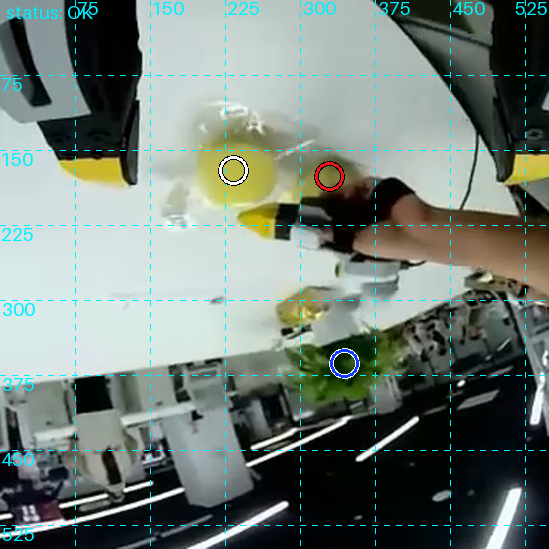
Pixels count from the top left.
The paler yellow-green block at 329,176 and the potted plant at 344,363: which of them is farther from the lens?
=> the potted plant
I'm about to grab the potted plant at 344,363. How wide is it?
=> about 29.0 cm
